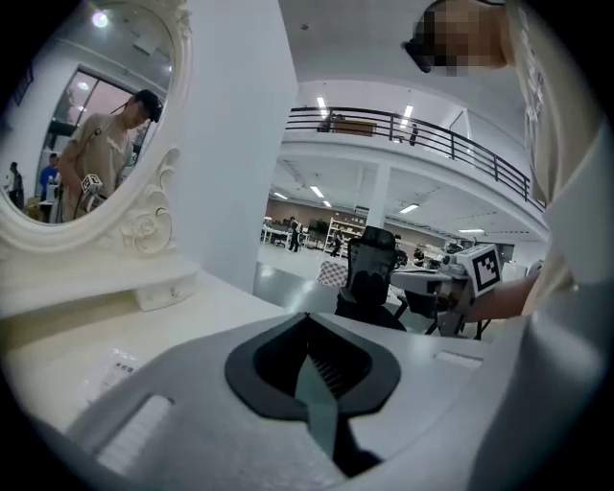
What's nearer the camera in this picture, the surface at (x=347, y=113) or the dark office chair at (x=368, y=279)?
the dark office chair at (x=368, y=279)
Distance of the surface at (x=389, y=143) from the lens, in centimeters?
about 210.2 centimeters
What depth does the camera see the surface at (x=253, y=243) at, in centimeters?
about 87.6 centimeters
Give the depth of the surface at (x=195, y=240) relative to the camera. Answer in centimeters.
about 48.1 centimeters
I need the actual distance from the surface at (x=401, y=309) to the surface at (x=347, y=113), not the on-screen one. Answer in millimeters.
about 3816 millimeters
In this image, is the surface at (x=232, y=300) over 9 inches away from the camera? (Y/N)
Y
